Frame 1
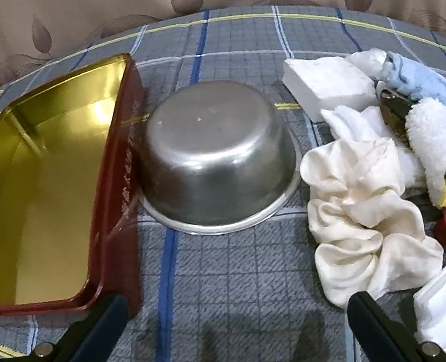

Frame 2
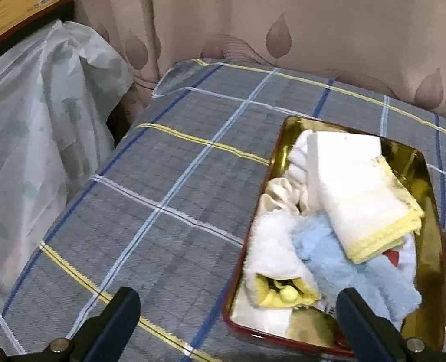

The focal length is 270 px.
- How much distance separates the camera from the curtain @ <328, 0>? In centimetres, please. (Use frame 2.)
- 33.9 cm
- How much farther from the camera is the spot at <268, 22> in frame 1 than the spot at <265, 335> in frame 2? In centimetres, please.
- 18.5 cm
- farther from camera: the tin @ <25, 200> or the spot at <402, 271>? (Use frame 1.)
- The tin @ <25, 200>
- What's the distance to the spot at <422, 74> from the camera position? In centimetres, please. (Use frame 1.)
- 16.0 cm
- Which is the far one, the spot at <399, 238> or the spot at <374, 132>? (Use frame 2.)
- The spot at <374, 132>
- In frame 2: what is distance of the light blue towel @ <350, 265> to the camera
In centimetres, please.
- 16.9 cm
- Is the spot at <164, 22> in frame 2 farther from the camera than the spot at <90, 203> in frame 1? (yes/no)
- Yes
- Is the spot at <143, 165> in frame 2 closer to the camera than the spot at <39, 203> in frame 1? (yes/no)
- No
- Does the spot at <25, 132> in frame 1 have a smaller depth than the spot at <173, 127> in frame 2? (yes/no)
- Yes
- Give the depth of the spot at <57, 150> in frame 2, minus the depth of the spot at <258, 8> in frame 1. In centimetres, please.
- 22.7 cm
